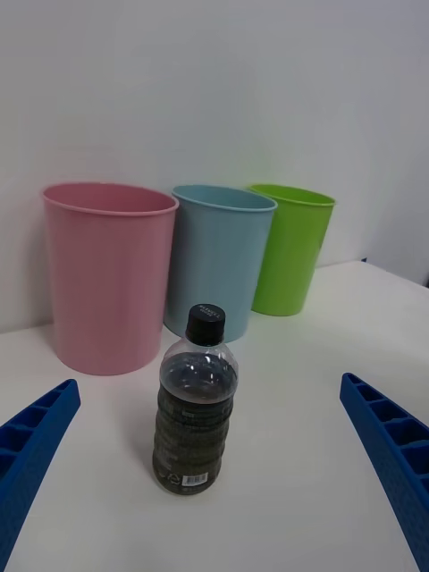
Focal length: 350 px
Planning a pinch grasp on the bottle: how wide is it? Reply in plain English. From the image, the width of the bottle is estimated at 6.5 cm.
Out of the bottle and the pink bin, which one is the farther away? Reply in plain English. Depth comparison of the bottle and the pink bin: the farther is the pink bin.
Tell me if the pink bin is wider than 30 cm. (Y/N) N
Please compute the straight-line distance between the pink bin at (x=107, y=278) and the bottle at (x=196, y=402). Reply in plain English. The actual distance between the pink bin and the bottle is close to 19.7 cm.
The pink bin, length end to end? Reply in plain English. Based on the photo, the length of the pink bin is estimated at 26.9 cm.
